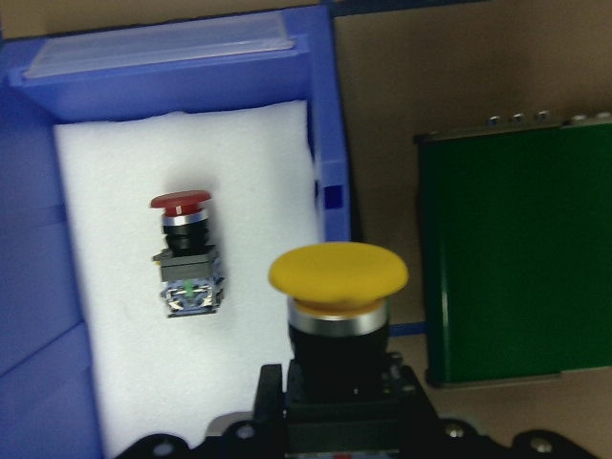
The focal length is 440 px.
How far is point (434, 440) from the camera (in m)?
0.110
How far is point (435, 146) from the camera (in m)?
0.258
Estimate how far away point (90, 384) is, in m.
0.318
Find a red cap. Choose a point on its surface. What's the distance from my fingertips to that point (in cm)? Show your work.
Where the fingertips would meet: pixel (342, 390), depth ≈ 16.0 cm
Red cap: pixel (184, 203), depth ≈ 26.9 cm
Forward = object depth − fingertip depth = 26.9 − 16.0 = 10.9 cm
Right of the fingertips ≈ -8.8 cm
Down from the fingertips ≈ -7.5 cm
Distance = √(forward² + right² + down²) = √(10.9² + (-8.8)² + (-7.5)²) = 15.9 cm
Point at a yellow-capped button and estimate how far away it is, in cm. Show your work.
Location: (340, 276)
Edges: (270, 277), (407, 277)
Size in the image = 407 − 270 = 137 px
Real size ≈ 4.4 cm
Depth = focal length × real size ÷ size in the image = 440 × 4.4 ÷ 137 = 14.1 cm
